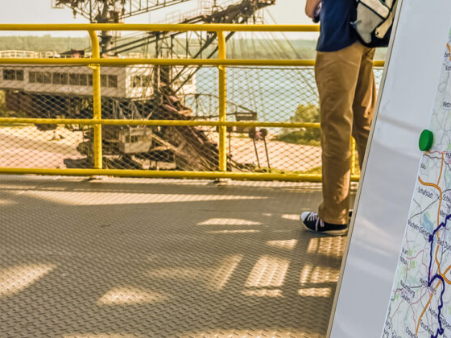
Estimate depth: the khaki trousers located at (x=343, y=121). ~385.5cm
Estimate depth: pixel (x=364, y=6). ~361.6cm
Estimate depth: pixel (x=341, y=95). ~381.4cm
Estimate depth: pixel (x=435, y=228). ~214.9cm
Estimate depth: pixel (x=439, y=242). ~212.4cm
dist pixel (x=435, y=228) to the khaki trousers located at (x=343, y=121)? ~174.3cm
